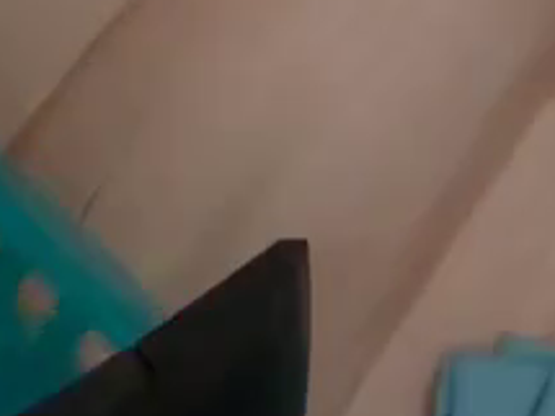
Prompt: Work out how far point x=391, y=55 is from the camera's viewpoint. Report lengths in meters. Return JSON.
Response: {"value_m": 0.292}

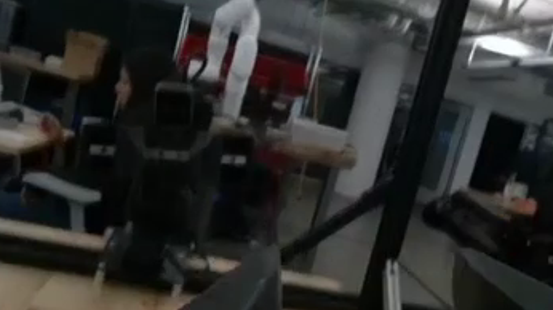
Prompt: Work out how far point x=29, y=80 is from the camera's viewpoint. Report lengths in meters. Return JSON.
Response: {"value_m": 4.597}

